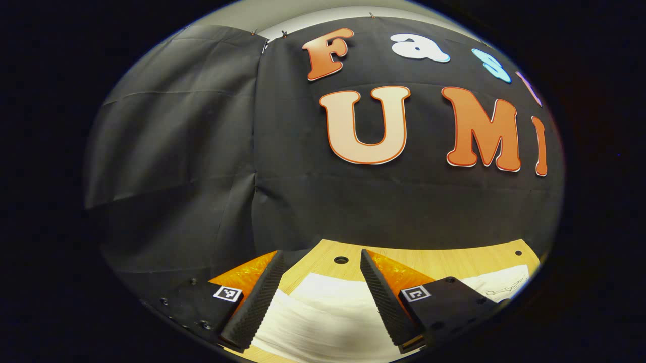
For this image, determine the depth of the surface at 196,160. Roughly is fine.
Around 0.45 metres.
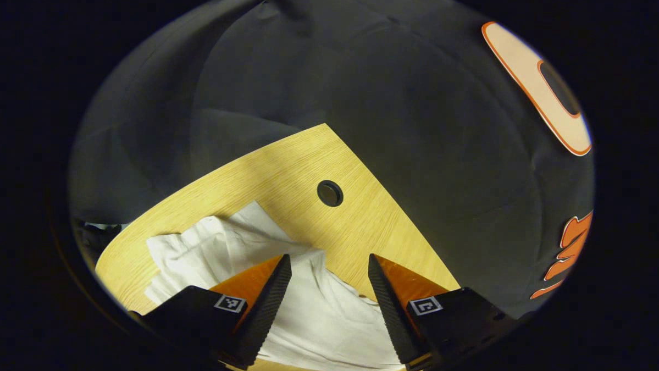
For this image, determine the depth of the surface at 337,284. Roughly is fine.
Around 0.25 metres.
